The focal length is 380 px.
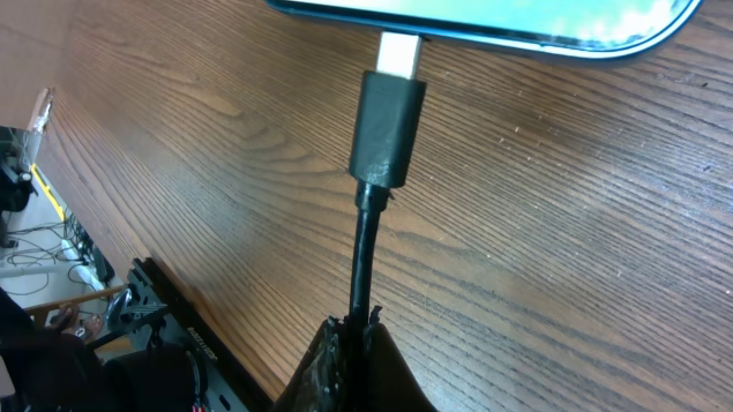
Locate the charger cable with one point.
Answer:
[365,257]

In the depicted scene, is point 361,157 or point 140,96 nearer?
point 361,157

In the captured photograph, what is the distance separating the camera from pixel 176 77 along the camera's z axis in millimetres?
431

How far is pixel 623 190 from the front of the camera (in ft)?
0.660

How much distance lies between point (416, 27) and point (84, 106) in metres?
0.668

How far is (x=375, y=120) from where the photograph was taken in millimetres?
87

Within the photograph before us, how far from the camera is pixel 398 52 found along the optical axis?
82 mm

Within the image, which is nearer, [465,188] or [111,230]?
[465,188]

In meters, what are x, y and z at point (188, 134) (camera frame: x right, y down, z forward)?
(-0.197, -0.079, 0.411)

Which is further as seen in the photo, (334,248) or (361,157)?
(334,248)

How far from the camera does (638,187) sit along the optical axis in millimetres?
198

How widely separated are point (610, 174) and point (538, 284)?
0.073m

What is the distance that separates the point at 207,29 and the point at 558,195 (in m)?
0.388

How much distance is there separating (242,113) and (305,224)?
0.136m

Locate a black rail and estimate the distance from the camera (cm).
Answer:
(172, 334), 35.8 cm

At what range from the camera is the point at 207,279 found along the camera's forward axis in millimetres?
383

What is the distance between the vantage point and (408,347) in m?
0.261

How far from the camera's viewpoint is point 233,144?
1.216 ft

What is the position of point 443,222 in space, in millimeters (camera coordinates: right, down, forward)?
(52, 11, 253)
